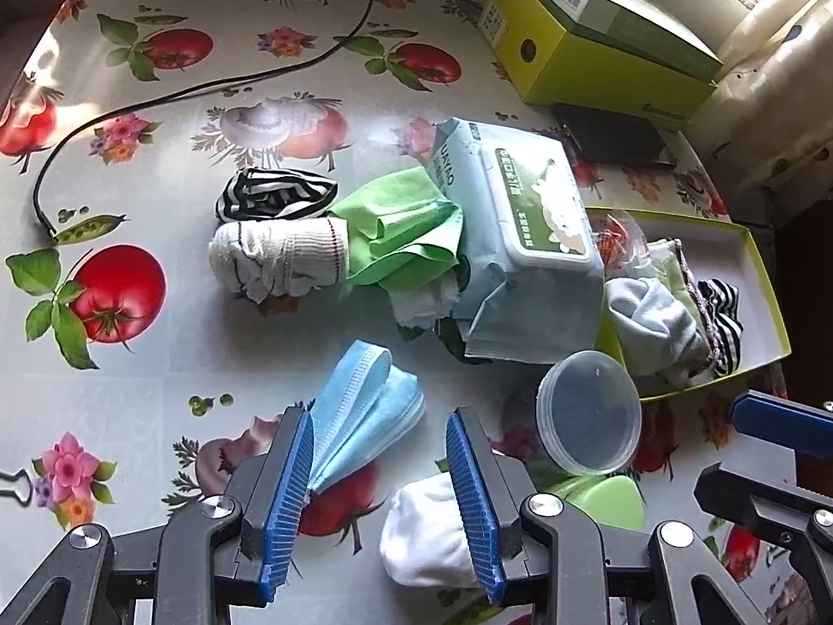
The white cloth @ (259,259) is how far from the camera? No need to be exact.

23 cm

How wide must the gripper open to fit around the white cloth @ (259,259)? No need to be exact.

4 cm

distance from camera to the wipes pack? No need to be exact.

24 cm

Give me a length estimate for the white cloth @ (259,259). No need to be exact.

8 cm

